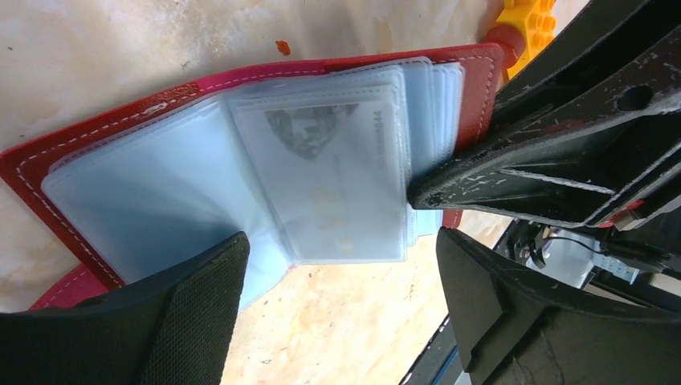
Which is more close to camera, the spot at pixel [409, 196] or the dark red cover located at [103, 128]?
=> the dark red cover located at [103, 128]
Is distance camera to the spot at pixel [259, 70] smaller than 20 cm?
=> yes
Checking: how far is the spot at pixel [356, 79] from my camera right now?
=> about 10.8 cm
Find the distance between the card located at [329, 160] and the camera.
=> about 12.7 cm
From where this photo was taken, how far away is the spot at pixel [10, 264]?
=> about 10.4 cm
At what distance from the camera does the spot at pixel [140, 41] appear?
=> about 10.8 cm
